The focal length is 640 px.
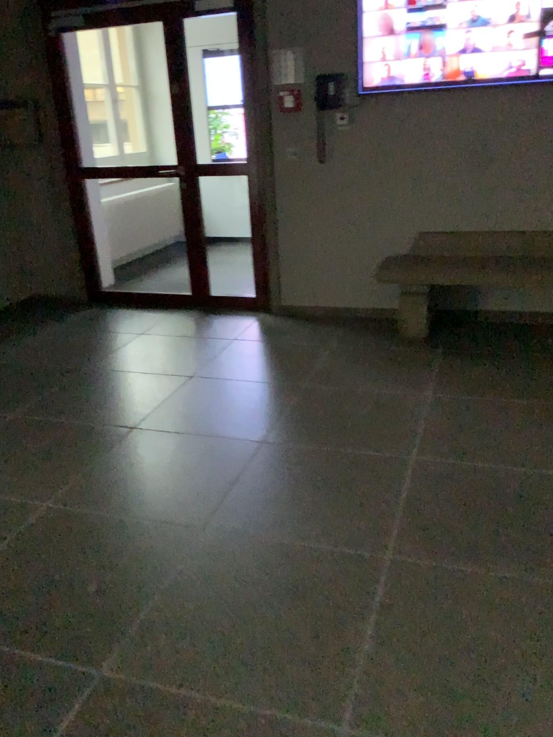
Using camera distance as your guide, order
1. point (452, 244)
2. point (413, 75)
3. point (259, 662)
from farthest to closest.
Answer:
point (452, 244) > point (413, 75) > point (259, 662)

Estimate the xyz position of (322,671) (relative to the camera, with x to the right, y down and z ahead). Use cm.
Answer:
(12, 82, 174)

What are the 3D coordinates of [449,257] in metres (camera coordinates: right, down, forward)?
(1.12, -0.72, 4.13)

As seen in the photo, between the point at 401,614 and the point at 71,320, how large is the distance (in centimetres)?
380

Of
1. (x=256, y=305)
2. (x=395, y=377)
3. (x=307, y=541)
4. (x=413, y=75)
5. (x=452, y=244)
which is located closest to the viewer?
(x=307, y=541)

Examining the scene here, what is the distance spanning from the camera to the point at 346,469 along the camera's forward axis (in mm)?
2725

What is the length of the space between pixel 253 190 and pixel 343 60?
3.54 feet

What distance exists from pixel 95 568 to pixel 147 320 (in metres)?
2.89

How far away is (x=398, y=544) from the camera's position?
2.22 m

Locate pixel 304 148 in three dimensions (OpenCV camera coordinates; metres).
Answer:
(0.19, -1.51, 4.39)

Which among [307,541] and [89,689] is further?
[307,541]

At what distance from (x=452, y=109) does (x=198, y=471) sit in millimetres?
2792

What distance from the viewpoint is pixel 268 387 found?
359cm

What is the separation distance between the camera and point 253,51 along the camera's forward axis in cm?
431

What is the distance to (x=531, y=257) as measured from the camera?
3.93 metres

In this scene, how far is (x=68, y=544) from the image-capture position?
7.70ft

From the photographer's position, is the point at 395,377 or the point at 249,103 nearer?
the point at 395,377

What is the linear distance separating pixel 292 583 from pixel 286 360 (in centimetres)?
202

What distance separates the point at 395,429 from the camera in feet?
9.90

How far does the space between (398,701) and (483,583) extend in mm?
535

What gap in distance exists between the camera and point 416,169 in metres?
4.19

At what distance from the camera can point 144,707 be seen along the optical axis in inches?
65.9
